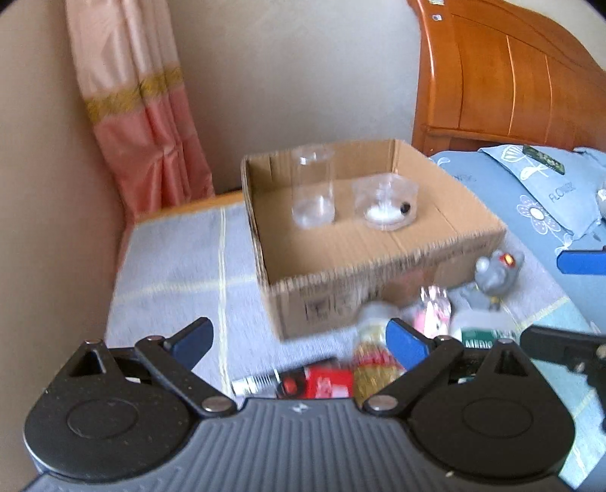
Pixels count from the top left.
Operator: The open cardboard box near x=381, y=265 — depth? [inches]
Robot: 8.3 in or so.
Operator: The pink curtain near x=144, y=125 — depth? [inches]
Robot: 19.3 in or so.
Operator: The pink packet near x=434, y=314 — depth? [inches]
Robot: 8.7 in or so.
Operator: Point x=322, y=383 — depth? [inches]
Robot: 6.5 in or so.
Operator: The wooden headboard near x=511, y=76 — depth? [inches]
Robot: 24.0 in or so.
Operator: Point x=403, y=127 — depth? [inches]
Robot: 35.9 in or so.
